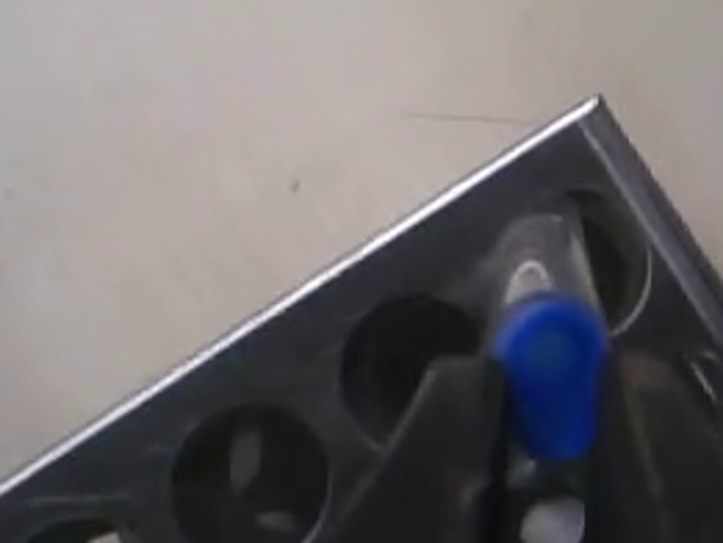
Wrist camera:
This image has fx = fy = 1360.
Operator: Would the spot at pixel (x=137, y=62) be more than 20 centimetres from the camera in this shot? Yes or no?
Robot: yes
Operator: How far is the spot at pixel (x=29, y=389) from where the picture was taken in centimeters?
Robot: around 28.4 centimetres
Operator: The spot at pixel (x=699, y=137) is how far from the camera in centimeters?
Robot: around 27.1 centimetres
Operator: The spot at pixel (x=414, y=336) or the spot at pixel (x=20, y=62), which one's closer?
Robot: the spot at pixel (x=414, y=336)
